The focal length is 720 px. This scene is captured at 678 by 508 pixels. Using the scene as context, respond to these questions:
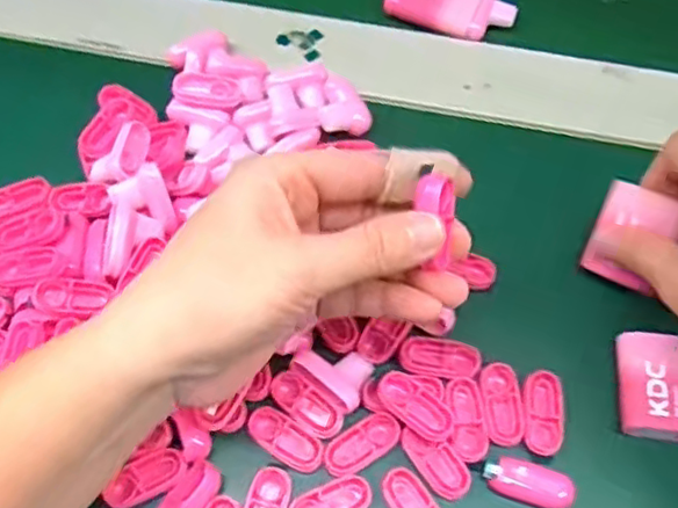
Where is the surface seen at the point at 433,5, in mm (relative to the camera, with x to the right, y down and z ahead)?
(53, -139, 404)

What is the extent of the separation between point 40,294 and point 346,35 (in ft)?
0.71

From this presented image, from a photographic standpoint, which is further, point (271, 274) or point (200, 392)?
point (200, 392)

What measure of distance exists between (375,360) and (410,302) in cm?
6.6

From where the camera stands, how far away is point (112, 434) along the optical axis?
23.2 centimetres

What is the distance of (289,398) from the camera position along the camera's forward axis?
0.30m

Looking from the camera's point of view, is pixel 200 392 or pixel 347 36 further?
pixel 347 36

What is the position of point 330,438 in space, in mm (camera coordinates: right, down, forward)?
(-4, 77, 297)

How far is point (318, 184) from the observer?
256 millimetres

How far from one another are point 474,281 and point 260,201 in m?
0.13

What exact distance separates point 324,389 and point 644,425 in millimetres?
132

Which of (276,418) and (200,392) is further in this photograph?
(276,418)

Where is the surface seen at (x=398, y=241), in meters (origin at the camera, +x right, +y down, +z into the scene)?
(0.020, -0.004, 0.240)

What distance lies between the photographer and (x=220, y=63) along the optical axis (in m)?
0.37

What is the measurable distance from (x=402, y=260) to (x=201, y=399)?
3.34 inches

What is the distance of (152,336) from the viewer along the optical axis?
0.22 meters

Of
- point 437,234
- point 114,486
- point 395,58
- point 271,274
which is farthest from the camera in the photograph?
point 395,58

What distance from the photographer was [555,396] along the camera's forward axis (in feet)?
1.00

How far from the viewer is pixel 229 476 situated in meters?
0.30

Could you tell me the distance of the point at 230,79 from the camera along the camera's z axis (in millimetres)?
360

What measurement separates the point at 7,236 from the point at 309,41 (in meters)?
0.19

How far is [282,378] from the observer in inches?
12.05

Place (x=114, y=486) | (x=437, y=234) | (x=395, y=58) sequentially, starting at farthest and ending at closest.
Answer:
1. (x=395, y=58)
2. (x=114, y=486)
3. (x=437, y=234)
